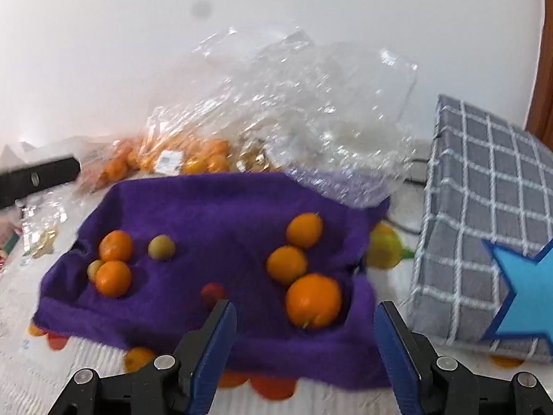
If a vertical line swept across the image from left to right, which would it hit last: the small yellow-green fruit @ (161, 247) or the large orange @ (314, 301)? The large orange.
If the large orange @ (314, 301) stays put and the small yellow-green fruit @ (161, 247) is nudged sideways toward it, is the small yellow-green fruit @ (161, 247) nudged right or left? Right.
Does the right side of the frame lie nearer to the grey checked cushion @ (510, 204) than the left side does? Yes.
